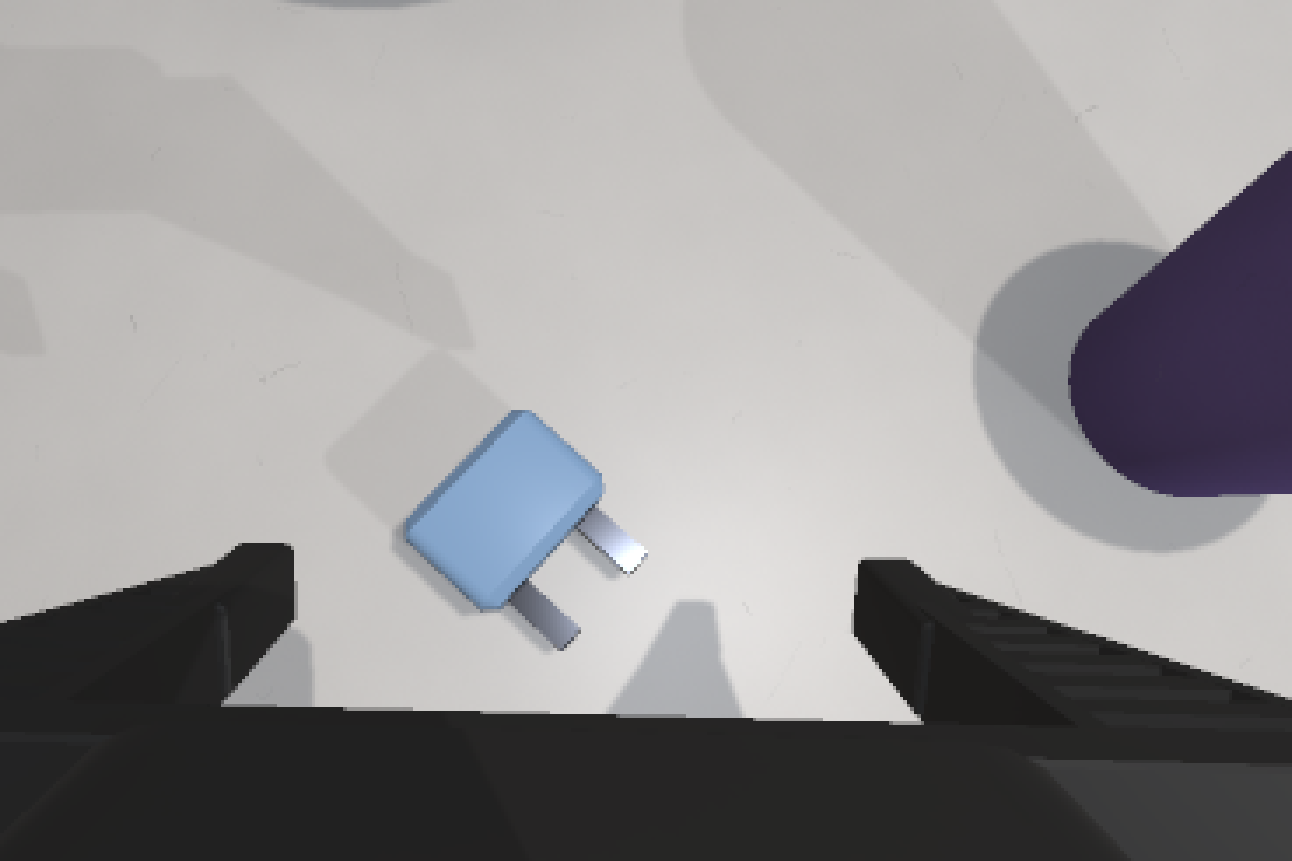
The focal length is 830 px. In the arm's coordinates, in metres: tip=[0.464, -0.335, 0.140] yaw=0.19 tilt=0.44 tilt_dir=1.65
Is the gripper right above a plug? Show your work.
Plug: at (516, 519)
Going straight down, the gripper lands at: (559, 607)
Error right in the image ≈ -0.010 m
Error up in the image ≈ 0.017 m
Image right, in the arm's axes = (cos(yaw), sin(yaw)) = (cos(0.19), sin(0.19)) = (0.982, 0.189)
Image up, in the arm's axes = (-sin(yaw), cos(yaw)) = (-0.189, 0.982)
Move = error right × image right + error up × image up = -0.010 × (0.982, 0.189) + 0.017 × (-0.189, 0.982) = (-0.013, 0.015) m
Goal = tip + move = (0.464, -0.335) + (-0.013, 0.015) = (0.451, -0.320) m
Length of the move = √((-0.013)² + 0.015²) = 0.01985 m
Lined up (within 0.02 m)? 0.01985 < 0.02, so yes
